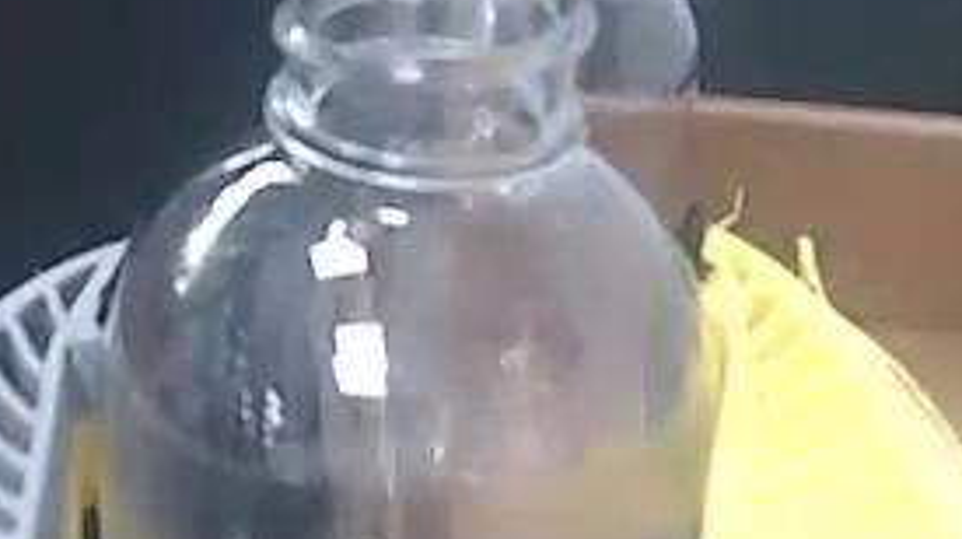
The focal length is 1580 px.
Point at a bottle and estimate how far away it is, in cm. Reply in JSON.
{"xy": [411, 397], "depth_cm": 10.2}
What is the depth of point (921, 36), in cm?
45.3
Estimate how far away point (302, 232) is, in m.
0.107
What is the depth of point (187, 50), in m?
0.393
